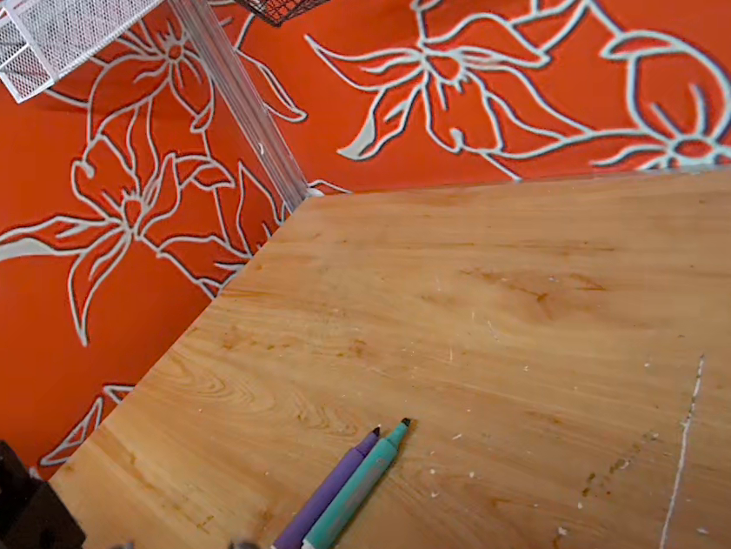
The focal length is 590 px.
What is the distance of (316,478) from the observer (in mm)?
491

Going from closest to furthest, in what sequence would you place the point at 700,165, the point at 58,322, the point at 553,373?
the point at 553,373 < the point at 700,165 < the point at 58,322

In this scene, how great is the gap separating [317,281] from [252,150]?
29.1 centimetres

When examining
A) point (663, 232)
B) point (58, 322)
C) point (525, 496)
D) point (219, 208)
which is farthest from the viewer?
point (219, 208)

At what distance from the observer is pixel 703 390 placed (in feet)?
1.421

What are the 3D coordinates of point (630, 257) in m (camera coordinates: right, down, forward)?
(0.193, -0.015, 0.544)

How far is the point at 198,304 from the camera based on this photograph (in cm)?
84.6

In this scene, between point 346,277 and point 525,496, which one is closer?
point 525,496

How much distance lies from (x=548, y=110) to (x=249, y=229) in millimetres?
442

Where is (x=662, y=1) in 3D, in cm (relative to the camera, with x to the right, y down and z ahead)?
(22.2, -20.6, 54.9)

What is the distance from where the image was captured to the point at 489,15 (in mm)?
621

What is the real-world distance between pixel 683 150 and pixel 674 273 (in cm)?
16.0

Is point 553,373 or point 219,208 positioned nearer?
point 553,373

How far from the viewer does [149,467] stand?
58.1 cm

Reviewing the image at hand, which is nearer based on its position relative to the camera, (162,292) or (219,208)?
(162,292)

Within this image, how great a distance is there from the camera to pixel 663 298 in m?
0.501

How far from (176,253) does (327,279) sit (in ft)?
0.803

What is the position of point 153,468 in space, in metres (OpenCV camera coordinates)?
(-0.219, 0.190, 0.580)

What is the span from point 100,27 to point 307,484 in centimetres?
48.1

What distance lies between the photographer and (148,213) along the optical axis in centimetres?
77.4

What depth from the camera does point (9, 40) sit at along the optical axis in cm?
53.5

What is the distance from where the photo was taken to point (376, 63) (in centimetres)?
72.3

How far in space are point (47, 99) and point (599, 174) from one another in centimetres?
62.9
